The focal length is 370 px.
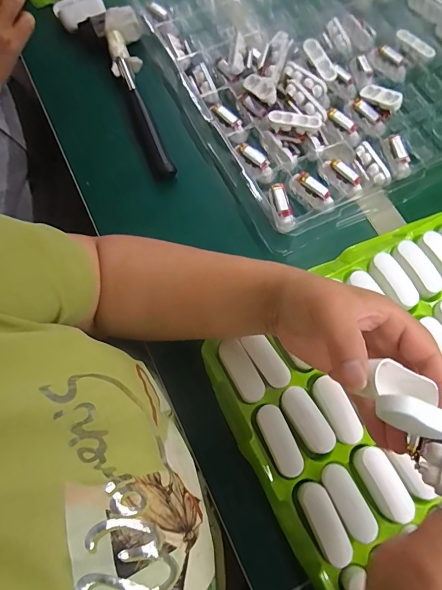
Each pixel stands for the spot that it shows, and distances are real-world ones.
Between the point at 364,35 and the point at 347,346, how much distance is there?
52.6cm

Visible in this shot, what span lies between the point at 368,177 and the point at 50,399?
409mm

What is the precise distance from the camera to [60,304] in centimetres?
29.3

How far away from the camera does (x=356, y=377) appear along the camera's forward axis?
20.3cm

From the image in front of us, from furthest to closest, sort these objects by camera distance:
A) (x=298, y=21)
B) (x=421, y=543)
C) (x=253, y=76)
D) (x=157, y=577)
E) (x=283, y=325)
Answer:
(x=298, y=21)
(x=253, y=76)
(x=283, y=325)
(x=157, y=577)
(x=421, y=543)

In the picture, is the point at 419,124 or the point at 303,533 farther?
the point at 419,124

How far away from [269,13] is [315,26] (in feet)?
0.23

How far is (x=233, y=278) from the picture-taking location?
0.30 meters

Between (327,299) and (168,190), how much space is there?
31.4 centimetres

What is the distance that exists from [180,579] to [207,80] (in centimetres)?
53.7

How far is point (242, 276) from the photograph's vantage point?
0.30 meters

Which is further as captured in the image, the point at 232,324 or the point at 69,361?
the point at 232,324

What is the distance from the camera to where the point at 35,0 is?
1.868ft

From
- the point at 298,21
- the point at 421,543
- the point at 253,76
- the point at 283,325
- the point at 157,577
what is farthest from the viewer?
the point at 298,21

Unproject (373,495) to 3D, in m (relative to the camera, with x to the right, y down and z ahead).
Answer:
(0.135, 0.177, 0.310)

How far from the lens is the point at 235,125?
0.47 meters

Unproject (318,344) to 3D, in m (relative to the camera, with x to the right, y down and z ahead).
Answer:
(0.075, 0.038, 0.275)

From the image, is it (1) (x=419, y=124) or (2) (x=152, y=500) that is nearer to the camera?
(2) (x=152, y=500)

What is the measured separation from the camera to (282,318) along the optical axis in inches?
11.00

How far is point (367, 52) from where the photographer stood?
0.53 meters

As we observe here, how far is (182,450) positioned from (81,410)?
0.10 meters

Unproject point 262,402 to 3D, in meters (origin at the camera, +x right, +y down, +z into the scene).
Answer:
(0.040, 0.104, 0.348)

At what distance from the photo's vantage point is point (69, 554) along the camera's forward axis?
0.20 meters
